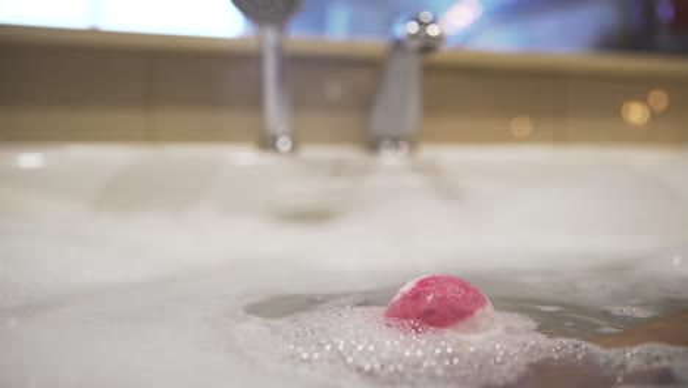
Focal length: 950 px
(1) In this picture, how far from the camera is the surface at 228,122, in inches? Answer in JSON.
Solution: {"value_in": 41}
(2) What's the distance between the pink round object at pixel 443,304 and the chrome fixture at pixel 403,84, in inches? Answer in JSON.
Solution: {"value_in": 18}
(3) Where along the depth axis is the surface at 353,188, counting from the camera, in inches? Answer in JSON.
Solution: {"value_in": 38}
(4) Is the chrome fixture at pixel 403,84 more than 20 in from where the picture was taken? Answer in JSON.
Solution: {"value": true}
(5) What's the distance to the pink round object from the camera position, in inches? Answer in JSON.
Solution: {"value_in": 24}
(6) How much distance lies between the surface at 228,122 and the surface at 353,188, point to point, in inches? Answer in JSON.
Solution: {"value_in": 6}
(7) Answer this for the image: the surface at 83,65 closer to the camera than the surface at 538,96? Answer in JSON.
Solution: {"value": true}
